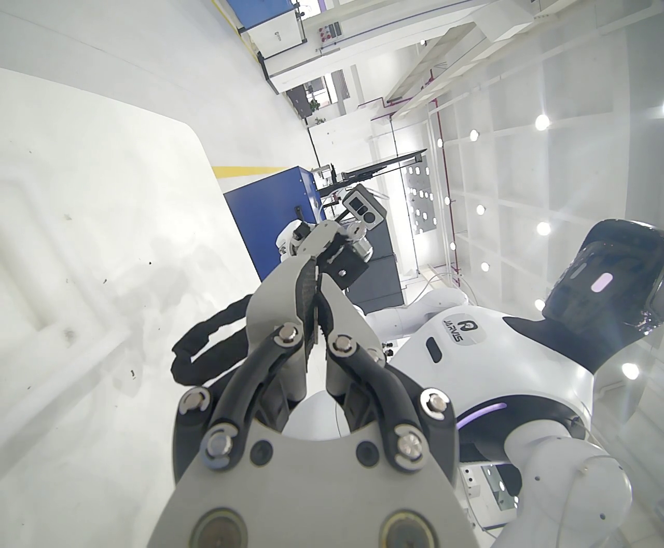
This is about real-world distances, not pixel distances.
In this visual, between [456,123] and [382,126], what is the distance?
1.932m

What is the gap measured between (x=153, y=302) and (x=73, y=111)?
28.7 cm

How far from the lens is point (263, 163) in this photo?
124.63 inches

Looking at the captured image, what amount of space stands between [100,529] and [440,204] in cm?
743.4

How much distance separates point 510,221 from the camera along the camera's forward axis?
15.407ft

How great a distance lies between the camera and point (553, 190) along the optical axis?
12.194ft

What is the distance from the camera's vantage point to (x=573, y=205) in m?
3.469

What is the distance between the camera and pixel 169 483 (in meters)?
0.307

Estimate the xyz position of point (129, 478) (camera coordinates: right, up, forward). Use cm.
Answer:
(-21.5, -23.0, 26.1)

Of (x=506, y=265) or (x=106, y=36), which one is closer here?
(x=106, y=36)

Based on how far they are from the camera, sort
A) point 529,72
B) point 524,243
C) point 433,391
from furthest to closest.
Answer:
point 524,243
point 529,72
point 433,391

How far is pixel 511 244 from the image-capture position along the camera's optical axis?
4827 millimetres

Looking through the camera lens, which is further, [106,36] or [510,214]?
[510,214]

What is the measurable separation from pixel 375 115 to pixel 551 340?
7.654 metres

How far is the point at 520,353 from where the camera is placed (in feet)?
1.310

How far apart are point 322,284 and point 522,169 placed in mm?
5676

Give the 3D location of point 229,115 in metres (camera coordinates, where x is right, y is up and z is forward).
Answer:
(-0.931, 1.705, 2.551)

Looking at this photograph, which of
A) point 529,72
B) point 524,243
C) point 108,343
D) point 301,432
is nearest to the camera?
point 108,343

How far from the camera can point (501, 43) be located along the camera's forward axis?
11.266ft

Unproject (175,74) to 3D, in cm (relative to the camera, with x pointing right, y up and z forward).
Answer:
(-104.6, 148.9, 171.8)

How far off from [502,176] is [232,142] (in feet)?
16.170

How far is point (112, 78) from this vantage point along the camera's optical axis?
111.9cm

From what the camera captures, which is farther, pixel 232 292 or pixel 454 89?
pixel 454 89
